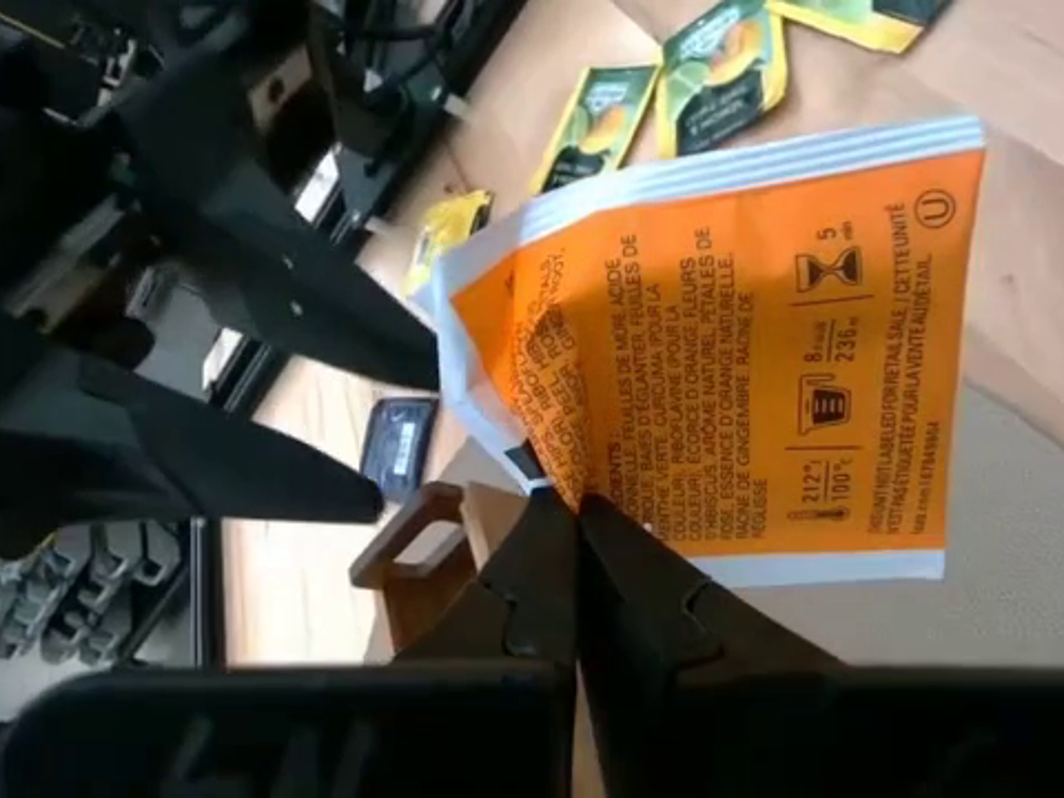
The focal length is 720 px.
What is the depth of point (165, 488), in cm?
12.2
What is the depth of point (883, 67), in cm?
25.9
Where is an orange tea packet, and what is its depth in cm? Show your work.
Location: (701, 313)
Endpoints: (441, 370), (959, 347)
Size in the image = sqrt((959 - 441)**2 + (370 - 347)**2) = 519 px
Physical size ~ 6.9 cm
Depth = focal length * physical size / size in the image = 720 * 6.9 / 519 = 9.6 cm
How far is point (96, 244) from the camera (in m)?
0.15
